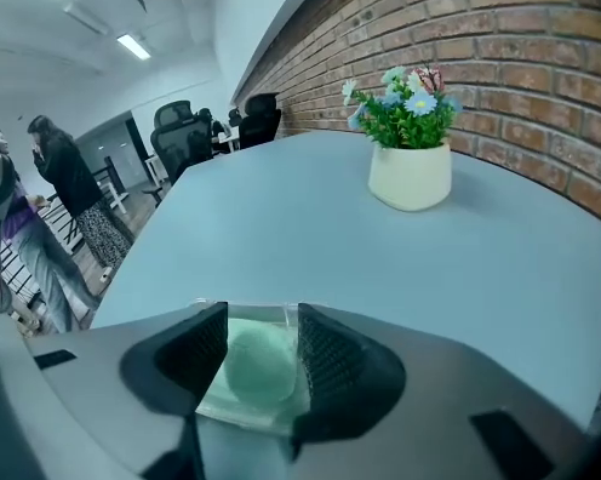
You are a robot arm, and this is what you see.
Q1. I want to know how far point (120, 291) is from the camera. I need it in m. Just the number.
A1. 0.183

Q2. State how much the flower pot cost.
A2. I can't tell the flower pot's price from the photo.

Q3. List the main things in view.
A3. Potted flowers, table, brick wall, office chairs, people, gripper, pale green item in clear packaging

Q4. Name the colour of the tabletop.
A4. The tabletop is light blue.

